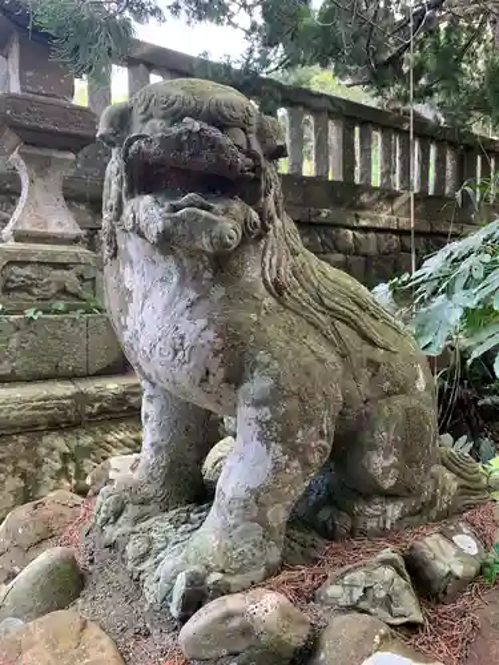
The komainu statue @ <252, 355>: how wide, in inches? 15.0 in
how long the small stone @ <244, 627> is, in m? 0.180 m
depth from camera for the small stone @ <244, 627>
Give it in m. 1.331 m
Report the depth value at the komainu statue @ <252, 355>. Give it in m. 1.451 m
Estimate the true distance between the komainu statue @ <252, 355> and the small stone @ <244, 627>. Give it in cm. 38.9 cm
